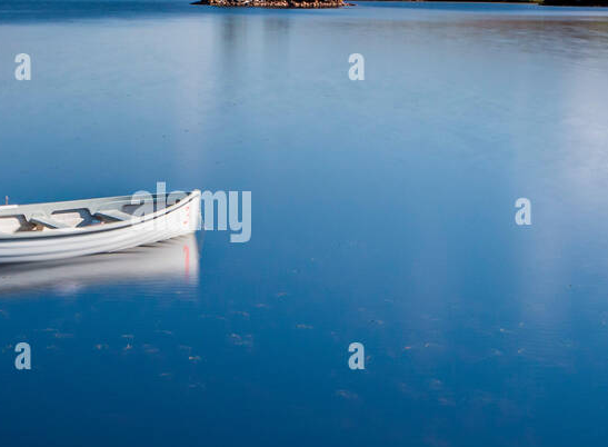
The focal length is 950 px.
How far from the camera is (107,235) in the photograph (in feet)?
71.1

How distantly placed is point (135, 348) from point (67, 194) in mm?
12375

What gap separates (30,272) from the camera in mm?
20905

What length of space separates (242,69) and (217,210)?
1544 inches

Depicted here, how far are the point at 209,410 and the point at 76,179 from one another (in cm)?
1718

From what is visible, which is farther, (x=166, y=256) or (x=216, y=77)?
(x=216, y=77)

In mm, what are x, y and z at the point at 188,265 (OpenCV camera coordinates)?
(-2752, 991, 22451)

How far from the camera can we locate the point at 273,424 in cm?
1485

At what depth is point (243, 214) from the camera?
27.4m

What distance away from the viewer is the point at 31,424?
14.4 metres

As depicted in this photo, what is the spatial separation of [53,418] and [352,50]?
6785 cm

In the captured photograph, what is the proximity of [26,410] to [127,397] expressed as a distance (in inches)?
66.5

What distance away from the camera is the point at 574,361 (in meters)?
17.7

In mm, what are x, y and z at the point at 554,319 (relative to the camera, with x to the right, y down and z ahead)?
(4947, 1943, 19755)

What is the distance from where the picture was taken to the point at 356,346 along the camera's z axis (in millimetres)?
18017

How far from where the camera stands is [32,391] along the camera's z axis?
1549 cm

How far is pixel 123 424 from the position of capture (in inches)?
576

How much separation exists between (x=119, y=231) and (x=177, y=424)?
8.04 metres

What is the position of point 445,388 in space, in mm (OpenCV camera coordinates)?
(2360, 2808, 16462)
